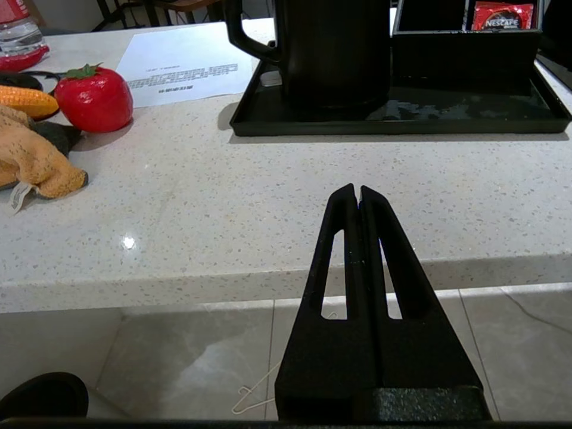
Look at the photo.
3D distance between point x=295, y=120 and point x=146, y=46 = 386 millimetres
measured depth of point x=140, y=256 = 328 millimetres
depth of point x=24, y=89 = 504 millimetres
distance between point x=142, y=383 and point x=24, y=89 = 906 millimetres
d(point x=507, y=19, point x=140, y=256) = 482 millimetres
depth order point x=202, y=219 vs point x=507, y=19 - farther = Point x=507, y=19
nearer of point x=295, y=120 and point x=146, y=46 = Point x=295, y=120
